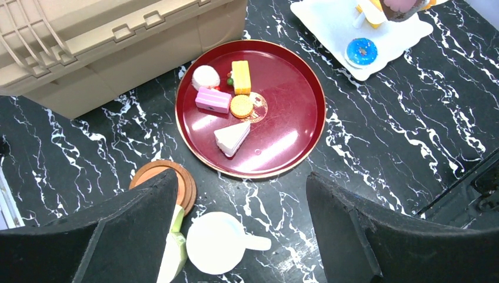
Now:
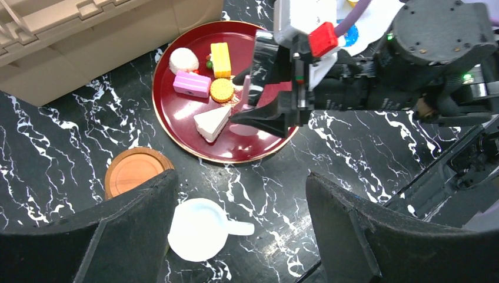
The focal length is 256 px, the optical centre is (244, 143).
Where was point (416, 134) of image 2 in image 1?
[438, 153]
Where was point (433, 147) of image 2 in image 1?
[455, 166]
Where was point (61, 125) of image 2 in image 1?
[90, 137]
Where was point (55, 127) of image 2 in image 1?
[85, 138]
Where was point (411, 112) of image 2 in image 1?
[431, 130]
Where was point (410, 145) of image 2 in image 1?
[431, 165]
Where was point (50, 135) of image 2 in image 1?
[80, 146]
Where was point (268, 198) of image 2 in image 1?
[285, 214]
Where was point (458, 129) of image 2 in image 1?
[483, 149]
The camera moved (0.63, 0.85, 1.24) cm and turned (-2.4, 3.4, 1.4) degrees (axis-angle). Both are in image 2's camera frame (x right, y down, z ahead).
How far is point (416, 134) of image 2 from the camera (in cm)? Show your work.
Same point in image 1: (438, 153)
Lens distortion: small
Corrected for the turn = (438, 153) rotated by (2.4, -3.4, -1.4) degrees = (415, 138)
Disparity in y = 138 − 134 = 4 px, too small to triangulate
Estimated depth ≈ 53.0 cm
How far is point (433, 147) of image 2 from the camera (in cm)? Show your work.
Same point in image 1: (455, 166)
Lens distortion: small
Corrected for the turn = (455, 166) rotated by (2.4, -3.4, -1.4) degrees = (431, 150)
Disparity in y = 150 − 147 = 3 px, too small to triangulate
Estimated depth ≈ 52.6 cm
